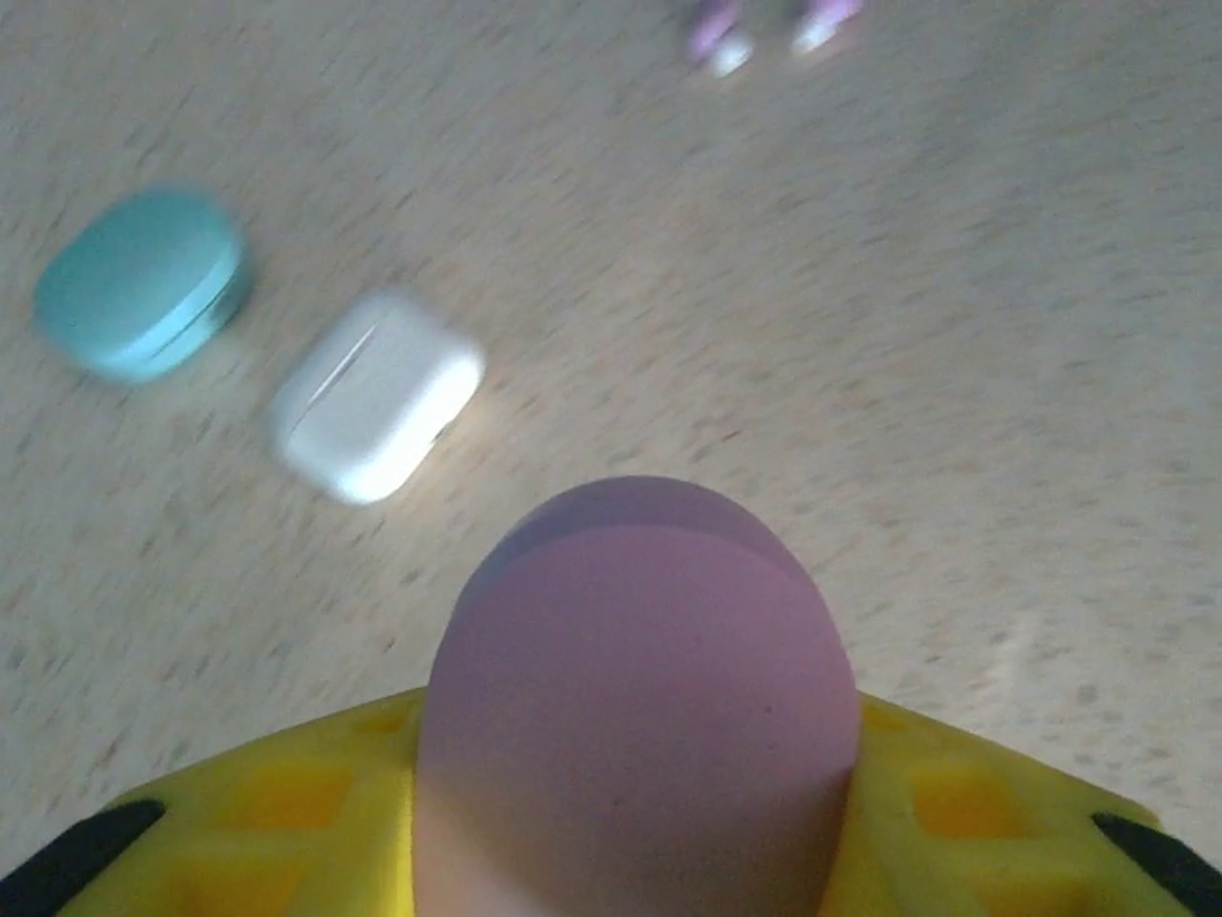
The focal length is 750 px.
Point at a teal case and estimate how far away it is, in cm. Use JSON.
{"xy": [142, 279], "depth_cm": 20.9}
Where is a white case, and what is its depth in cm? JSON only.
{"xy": [375, 394], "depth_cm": 20.7}
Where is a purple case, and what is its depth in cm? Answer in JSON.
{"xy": [640, 650], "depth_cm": 6.6}
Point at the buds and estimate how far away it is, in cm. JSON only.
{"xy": [720, 33], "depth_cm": 25.8}
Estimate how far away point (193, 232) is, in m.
0.214
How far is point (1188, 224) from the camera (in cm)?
25.7
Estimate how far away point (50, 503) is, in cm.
21.6
